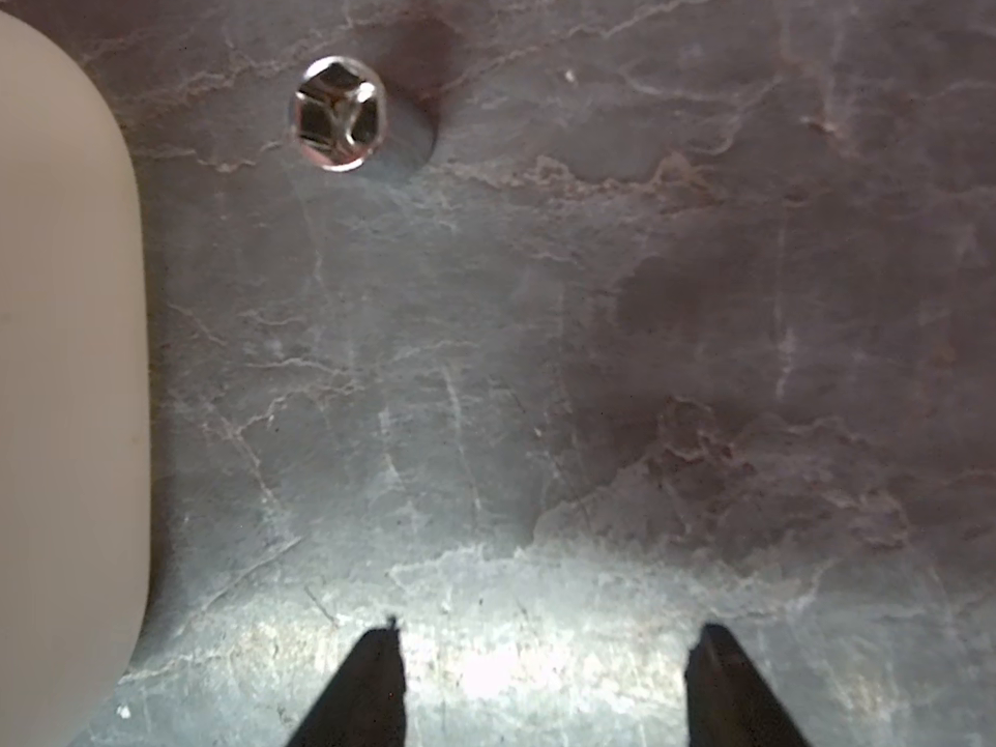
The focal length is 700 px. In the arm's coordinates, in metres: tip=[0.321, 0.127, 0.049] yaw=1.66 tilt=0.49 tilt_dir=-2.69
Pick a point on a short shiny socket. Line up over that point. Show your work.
Short shiny socket: pixel (357, 128)
Where the gripper would land: (578, 558)
Error right in the image ≈ -0.033 m
Error up in the image ≈ 0.072 m
Image right, in the arm's axes = (cos(yaw), sin(yaw)) = (cos(1.66), sin(1.66)) = (-0.089, 0.996)
Image up, in the arm's axes = (-sin(yaw), cos(yaw)) = (-0.996, -0.089)
Move = error right · image right + error up · image up = -0.033 · (-0.089, 0.996) + 0.072 · (-0.996, -0.089) = (-0.069, -0.039) m
New position = tip + move = (0.321, 0.127) + (-0.069, -0.039) = (0.252, 0.088) m
Length of the move = √((-0.069)² + (-0.039)²) = 0.079 m
Lined up before moving (within 0.02 m)? 0.079 ≥ 0.02, so no
